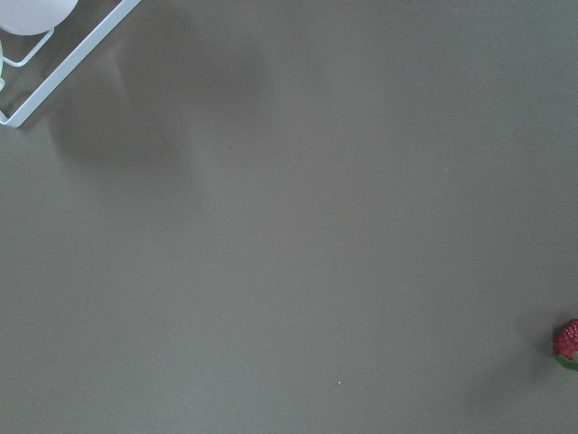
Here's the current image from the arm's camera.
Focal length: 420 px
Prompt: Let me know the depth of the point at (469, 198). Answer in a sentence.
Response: The depth is 12.6 inches.

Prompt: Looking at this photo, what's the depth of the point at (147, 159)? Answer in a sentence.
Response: The depth is 13.3 inches.

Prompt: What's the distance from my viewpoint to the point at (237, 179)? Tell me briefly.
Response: Looks like 13.1 inches.

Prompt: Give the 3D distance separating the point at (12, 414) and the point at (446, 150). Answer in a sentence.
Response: That's roughly 16.4 inches.

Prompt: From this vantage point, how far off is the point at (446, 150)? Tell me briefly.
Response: Roughly 12.6 inches.

